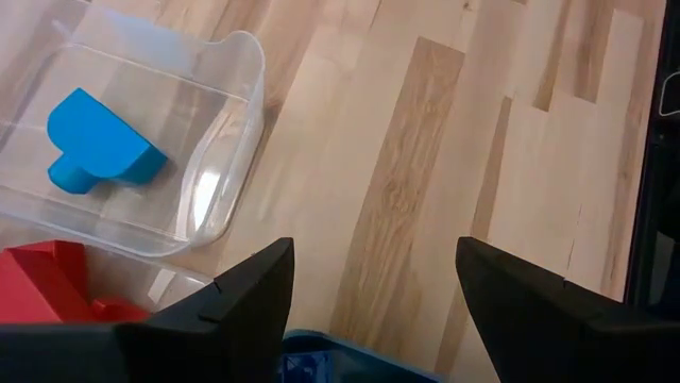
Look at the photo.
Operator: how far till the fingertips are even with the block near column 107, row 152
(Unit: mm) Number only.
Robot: 119
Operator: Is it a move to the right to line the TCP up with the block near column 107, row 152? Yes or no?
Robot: No
